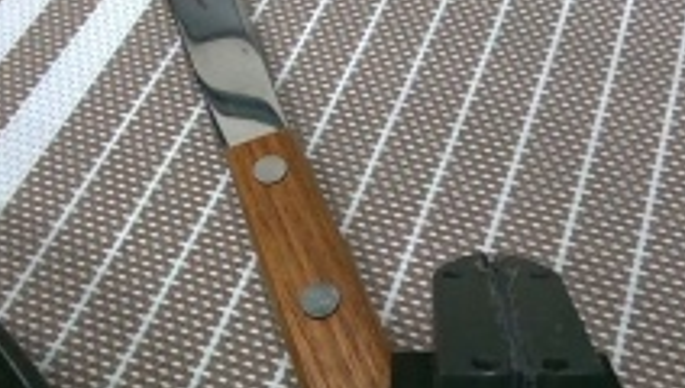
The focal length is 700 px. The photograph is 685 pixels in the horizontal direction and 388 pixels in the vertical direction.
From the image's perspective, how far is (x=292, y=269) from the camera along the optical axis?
0.372 feet

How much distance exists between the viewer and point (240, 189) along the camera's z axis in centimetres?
12.4

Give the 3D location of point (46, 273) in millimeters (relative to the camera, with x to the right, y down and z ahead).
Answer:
(-52, 14, 130)

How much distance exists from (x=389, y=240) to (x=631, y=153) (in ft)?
0.16

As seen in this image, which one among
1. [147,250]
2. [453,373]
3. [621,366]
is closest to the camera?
[453,373]

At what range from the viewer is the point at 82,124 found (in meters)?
0.15

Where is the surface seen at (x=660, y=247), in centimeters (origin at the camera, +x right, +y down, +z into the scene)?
(5.5, 0.9, 11.6)

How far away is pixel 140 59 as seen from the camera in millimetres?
157

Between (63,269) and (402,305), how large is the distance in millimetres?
61

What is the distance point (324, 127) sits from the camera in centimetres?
14.0

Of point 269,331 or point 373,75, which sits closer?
point 269,331

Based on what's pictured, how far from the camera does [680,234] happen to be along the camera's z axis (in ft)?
0.38

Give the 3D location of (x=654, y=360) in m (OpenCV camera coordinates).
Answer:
(0.050, 0.027, 0.106)

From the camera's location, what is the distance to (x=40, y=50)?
16.2cm

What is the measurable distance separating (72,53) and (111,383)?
76 millimetres

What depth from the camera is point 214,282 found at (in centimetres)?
12.4

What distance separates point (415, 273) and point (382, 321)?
0.01m

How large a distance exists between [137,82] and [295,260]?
0.06m

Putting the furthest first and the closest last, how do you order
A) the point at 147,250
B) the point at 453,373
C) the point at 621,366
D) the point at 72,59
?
the point at 72,59, the point at 147,250, the point at 621,366, the point at 453,373

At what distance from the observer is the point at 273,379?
0.370ft

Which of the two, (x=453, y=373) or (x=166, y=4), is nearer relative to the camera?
(x=453, y=373)

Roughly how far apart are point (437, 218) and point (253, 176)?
0.108ft
